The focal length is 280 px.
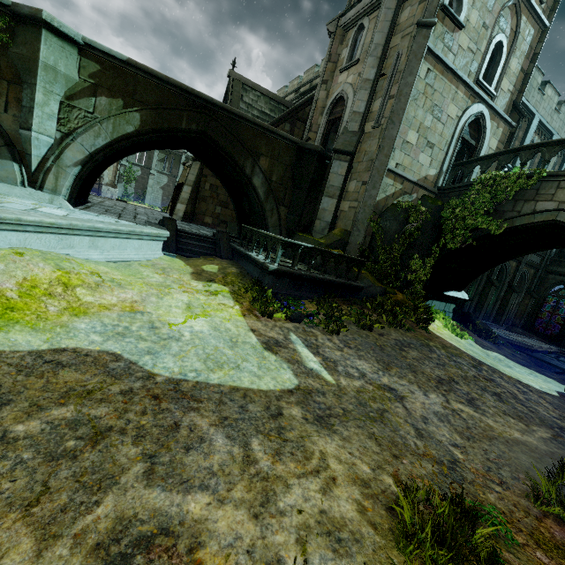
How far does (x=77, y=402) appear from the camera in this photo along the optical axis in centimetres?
321

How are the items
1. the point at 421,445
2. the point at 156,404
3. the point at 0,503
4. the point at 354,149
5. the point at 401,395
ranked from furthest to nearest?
1. the point at 354,149
2. the point at 401,395
3. the point at 421,445
4. the point at 156,404
5. the point at 0,503

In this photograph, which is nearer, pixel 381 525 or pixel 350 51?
pixel 381 525

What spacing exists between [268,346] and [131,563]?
414 centimetres

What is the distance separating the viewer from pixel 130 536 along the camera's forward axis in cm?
213

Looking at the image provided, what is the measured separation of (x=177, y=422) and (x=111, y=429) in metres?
0.68

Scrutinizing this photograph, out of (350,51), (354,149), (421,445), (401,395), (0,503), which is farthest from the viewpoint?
(350,51)

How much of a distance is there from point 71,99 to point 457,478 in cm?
1305

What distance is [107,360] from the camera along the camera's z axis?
4020 mm

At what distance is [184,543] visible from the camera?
216 cm

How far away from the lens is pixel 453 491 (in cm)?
358

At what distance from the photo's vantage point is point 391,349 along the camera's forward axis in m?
7.78

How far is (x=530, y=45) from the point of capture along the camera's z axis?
535 inches

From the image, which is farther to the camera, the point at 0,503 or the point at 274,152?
the point at 274,152

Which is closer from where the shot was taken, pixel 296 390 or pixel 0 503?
pixel 0 503

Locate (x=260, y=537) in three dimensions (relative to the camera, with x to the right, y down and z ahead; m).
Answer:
(-0.18, 2.09, 2.31)

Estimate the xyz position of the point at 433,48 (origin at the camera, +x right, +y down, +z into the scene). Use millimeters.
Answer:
(5753, -8924, 10797)

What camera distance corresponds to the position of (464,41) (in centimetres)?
1181

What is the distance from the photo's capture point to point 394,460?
12.5 ft

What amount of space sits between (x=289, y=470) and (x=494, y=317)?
25.0 m

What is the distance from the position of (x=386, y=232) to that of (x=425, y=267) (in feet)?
8.14

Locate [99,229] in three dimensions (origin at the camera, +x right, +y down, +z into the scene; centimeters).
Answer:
(-475, -139, 733)

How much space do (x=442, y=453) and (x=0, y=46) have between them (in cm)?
1409
